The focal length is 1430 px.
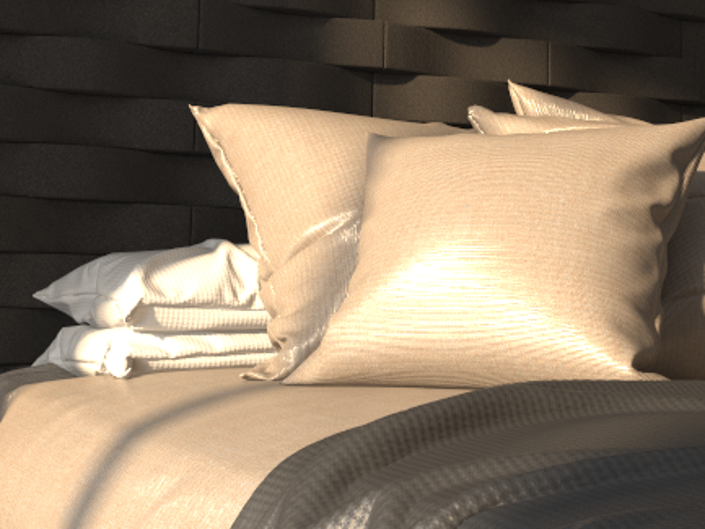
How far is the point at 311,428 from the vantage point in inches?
61.2

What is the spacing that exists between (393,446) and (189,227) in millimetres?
1522

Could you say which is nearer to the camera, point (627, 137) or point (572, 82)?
point (627, 137)

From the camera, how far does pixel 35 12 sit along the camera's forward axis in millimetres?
2589

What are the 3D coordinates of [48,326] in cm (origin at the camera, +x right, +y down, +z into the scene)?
(-55, 11, 261)

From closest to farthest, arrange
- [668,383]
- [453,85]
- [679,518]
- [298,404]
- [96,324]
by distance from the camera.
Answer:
[679,518]
[668,383]
[298,404]
[96,324]
[453,85]

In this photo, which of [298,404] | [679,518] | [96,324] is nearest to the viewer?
[679,518]

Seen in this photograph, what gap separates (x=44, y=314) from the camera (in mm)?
2610

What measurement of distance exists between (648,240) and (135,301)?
79 centimetres

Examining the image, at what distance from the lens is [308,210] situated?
7.06 feet

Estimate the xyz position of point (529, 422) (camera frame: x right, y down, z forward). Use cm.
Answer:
(16, 14, 131)

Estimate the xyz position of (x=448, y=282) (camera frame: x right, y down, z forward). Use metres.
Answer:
(0.12, 0.02, 1.79)

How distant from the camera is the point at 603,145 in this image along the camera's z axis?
1.89 metres

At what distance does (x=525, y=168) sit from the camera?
1870 mm

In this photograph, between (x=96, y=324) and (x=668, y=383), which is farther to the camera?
(x=96, y=324)

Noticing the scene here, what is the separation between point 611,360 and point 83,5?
1.38 meters

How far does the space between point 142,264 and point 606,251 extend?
79 centimetres

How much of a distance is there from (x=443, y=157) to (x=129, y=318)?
0.56 meters

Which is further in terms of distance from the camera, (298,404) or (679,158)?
(679,158)

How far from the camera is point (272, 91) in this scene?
110 inches

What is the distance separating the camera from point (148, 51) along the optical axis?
269 centimetres

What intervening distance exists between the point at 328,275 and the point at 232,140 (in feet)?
1.15

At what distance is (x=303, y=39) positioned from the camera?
2848mm
